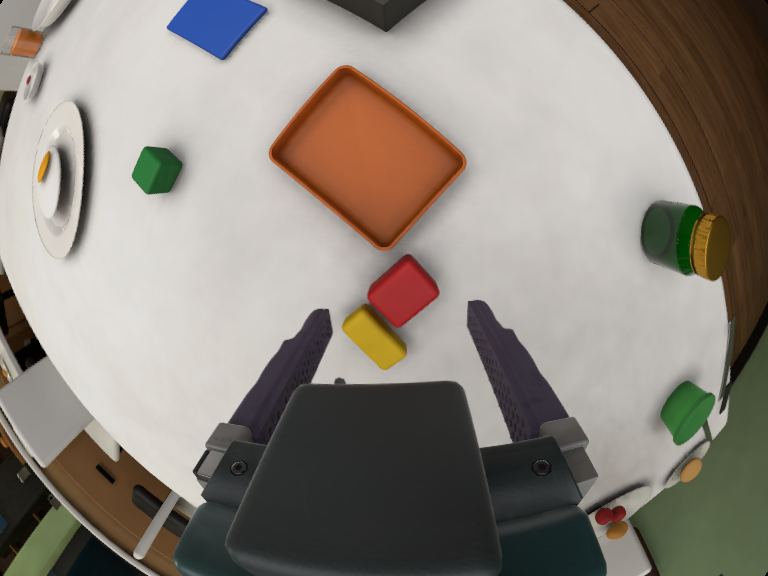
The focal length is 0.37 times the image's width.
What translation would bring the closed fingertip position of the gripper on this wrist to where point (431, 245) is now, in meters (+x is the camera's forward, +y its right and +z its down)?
(0.072, 0.032, -0.053)

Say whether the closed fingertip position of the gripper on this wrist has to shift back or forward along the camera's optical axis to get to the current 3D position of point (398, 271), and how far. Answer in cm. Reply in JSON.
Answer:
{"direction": "forward", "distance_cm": 5.1}

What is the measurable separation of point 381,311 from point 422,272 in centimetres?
4.5

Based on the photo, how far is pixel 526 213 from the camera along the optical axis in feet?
0.74

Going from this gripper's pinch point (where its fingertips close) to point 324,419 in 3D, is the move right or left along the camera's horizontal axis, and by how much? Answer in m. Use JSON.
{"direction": "left", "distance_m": 0.018}

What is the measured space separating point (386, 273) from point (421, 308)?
0.04 m

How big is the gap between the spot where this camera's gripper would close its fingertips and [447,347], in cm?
12.1

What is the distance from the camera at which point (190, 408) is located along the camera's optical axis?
0.33 metres

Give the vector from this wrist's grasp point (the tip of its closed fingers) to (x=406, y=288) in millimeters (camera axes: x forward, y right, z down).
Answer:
(54, 9, -17)

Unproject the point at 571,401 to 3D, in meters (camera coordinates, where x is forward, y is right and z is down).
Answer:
(0.286, 0.233, 0.141)

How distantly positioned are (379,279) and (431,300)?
0.05 metres

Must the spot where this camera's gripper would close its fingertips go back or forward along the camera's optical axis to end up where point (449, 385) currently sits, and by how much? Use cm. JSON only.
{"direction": "back", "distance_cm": 12.1}

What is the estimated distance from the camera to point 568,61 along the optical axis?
173 millimetres

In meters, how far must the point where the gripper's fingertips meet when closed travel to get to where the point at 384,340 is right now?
0.08

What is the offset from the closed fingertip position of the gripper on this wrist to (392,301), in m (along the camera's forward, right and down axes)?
(0.058, -0.002, -0.007)

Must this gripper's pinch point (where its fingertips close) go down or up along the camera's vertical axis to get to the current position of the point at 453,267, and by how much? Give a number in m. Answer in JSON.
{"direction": "up", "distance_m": 0.035}

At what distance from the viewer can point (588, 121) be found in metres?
0.19

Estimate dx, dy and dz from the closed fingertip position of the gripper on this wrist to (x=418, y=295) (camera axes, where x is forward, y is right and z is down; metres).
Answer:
(0.055, 0.018, -0.012)

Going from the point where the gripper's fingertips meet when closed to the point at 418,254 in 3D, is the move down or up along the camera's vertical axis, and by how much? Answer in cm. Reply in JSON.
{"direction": "up", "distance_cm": 4.6}

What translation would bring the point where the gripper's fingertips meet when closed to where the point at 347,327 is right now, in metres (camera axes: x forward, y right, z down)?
(0.076, -0.040, 0.016)
